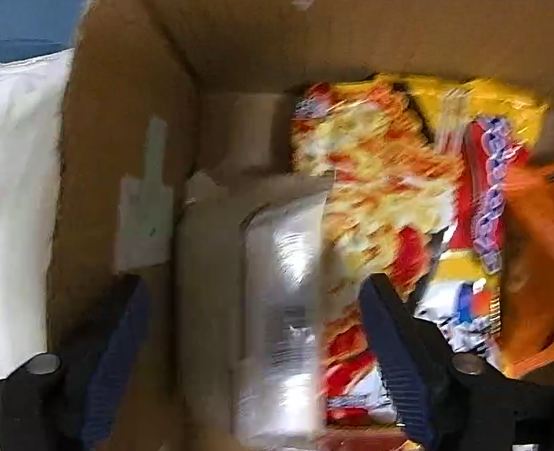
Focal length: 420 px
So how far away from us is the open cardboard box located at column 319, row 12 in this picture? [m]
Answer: About 0.108 meters.
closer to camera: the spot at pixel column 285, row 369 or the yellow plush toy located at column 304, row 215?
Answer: Yellow plush toy not visible.
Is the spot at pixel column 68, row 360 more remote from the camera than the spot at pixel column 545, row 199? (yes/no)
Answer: No.
